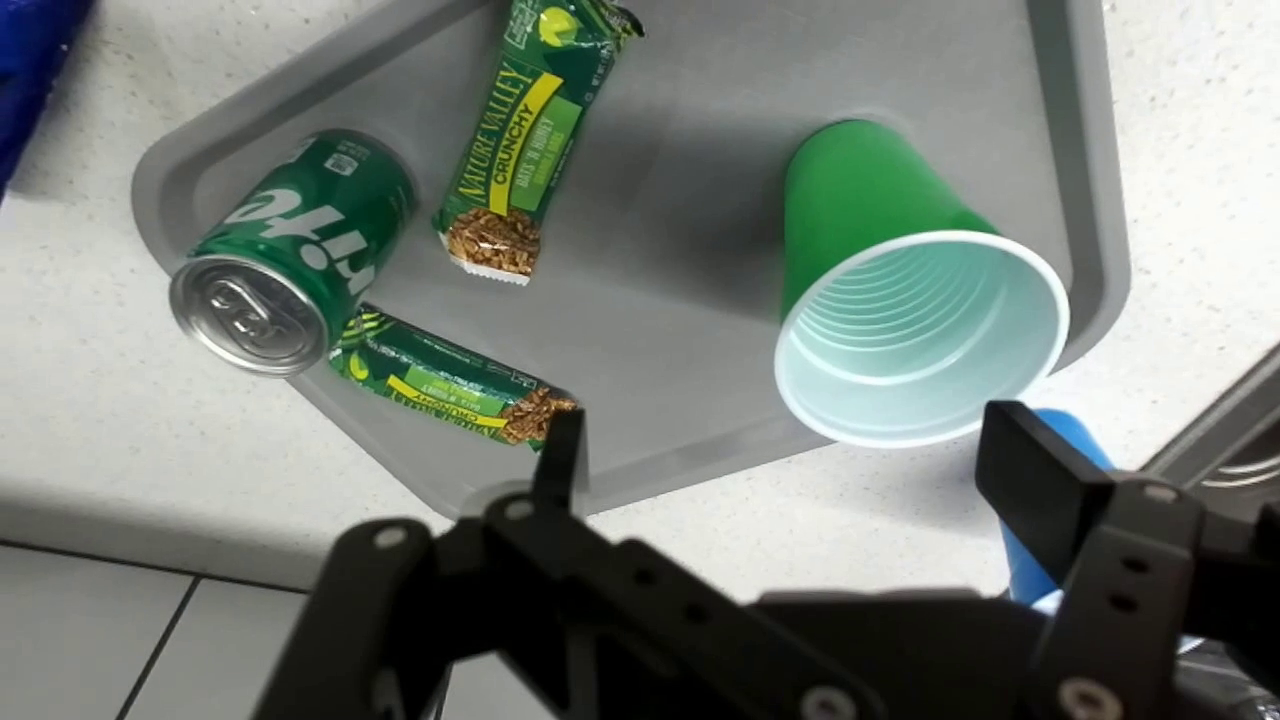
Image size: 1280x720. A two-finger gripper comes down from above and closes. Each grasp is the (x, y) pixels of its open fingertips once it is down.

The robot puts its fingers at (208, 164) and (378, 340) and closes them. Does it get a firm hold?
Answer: Yes

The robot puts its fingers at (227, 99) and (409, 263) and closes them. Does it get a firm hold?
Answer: No

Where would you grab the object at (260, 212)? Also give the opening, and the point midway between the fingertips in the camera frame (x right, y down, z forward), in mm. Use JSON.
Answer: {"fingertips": [[186, 207], [378, 323]], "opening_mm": 77, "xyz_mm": [-137, -32, 279]}

